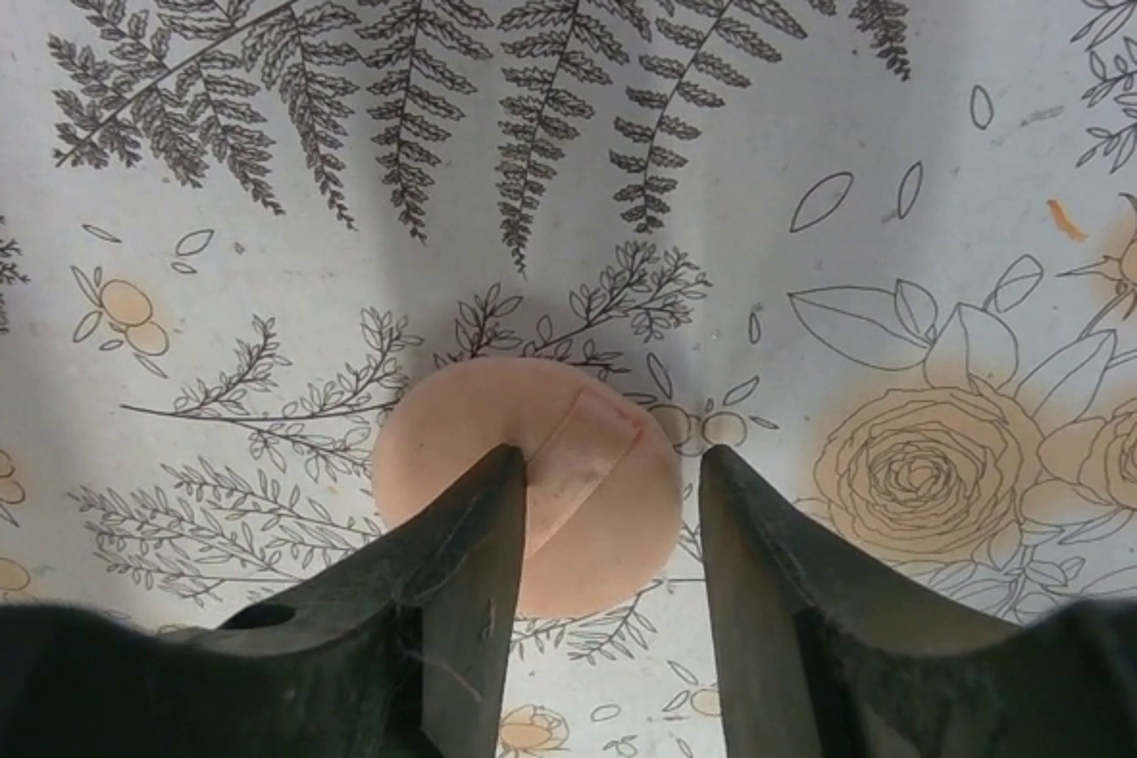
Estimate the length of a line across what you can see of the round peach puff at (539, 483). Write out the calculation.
Physical size ≈ 5.9 cm
Endpoints: (404, 395), (663, 565)
Apparent size = sqrt((663 - 404)^2 + (565 - 395)^2) = 310 px
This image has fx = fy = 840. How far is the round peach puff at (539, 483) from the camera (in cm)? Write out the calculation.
Distance from the camera = focal length * physical size / apparent size = 840 * 5.9 / 310 = 16.0 cm
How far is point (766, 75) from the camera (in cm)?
12.3
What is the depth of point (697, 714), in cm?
19.4
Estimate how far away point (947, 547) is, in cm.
16.1
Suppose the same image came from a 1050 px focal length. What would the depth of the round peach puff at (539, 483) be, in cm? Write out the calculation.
Distance from the camera = focal length * physical size / apparent size = 1050 * 5.9 / 310 = 20.0 cm
